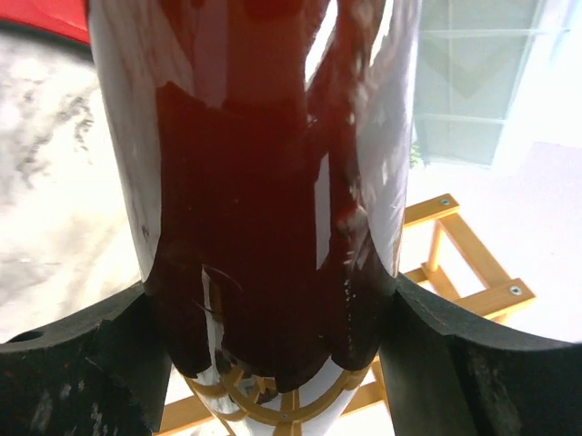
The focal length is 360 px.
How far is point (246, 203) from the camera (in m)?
0.068
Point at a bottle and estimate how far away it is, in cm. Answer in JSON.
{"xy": [259, 115], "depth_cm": 6.2}
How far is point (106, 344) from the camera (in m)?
0.081
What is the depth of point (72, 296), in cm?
20.7
